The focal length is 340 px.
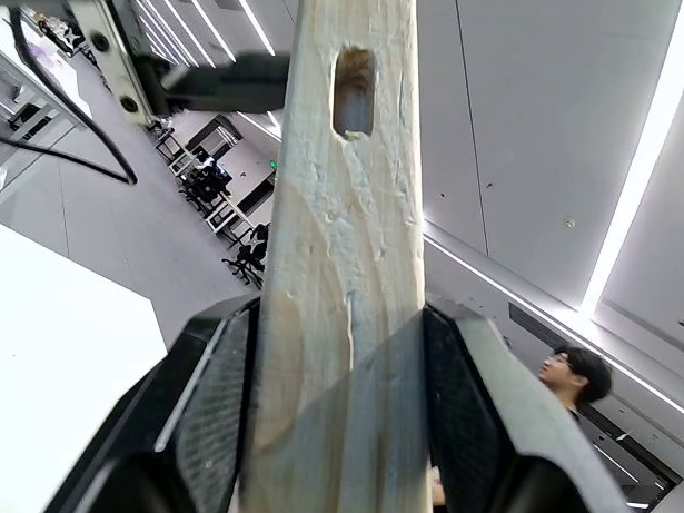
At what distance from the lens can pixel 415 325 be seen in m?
0.08

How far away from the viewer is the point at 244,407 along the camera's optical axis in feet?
0.24

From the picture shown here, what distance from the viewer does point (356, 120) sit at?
9.9 centimetres

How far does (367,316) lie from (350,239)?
0.066 feet

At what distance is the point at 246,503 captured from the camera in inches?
2.68

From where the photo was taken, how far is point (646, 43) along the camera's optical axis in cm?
136.7

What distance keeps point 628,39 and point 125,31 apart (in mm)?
1950

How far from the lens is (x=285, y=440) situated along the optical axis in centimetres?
7.1

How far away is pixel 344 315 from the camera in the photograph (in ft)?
0.26

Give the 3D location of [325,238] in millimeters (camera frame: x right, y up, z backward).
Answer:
(-4, 4, -86)

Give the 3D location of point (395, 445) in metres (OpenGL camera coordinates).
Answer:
(0.012, -0.041, -0.071)

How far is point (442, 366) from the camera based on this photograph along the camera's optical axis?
0.237ft

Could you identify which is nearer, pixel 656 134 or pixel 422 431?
pixel 422 431

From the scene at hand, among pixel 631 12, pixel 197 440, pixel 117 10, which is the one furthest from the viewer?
pixel 631 12

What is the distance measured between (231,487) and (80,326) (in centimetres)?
57.9

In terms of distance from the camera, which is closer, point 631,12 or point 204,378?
point 204,378

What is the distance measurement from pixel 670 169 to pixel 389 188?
87.39 inches

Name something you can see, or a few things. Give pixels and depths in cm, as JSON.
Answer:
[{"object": "slotted leg", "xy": [340, 210], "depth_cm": 8.8}]
